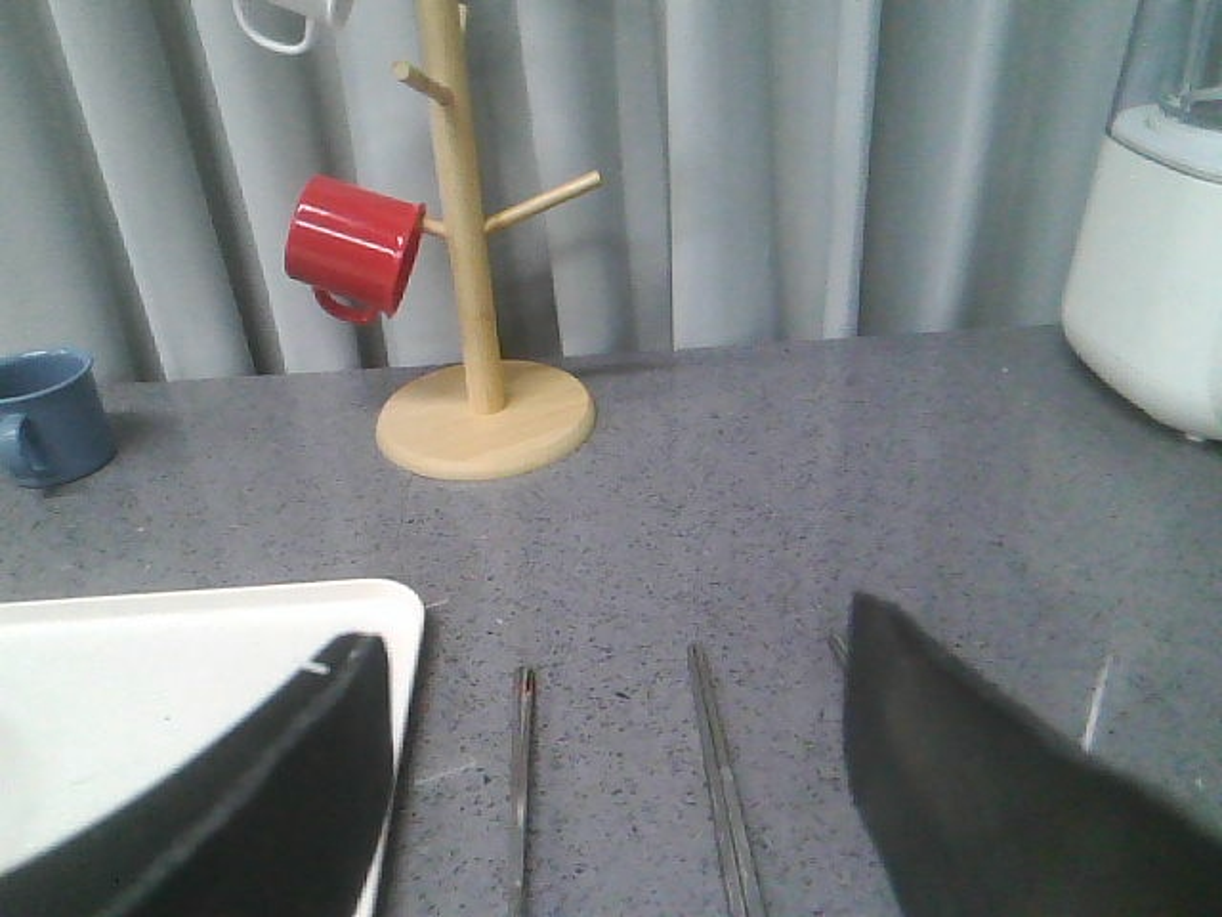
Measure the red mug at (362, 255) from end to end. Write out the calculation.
Real size ≈ 7.1 cm
Edges: (289, 233), (410, 270)
Apparent size = √((410 - 289)² + (270 - 233)²) = 127 px
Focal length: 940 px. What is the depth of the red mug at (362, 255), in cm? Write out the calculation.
Depth = focal length × real size / apparent size = 940 × 7.1 / 127 = 52.6 cm
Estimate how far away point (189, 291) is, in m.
0.70
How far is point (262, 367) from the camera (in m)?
0.75
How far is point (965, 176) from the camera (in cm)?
68.2
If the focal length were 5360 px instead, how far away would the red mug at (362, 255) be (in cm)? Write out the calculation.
Depth = focal length × real size / apparent size = 5360 × 7.1 / 127 = 299.7 cm
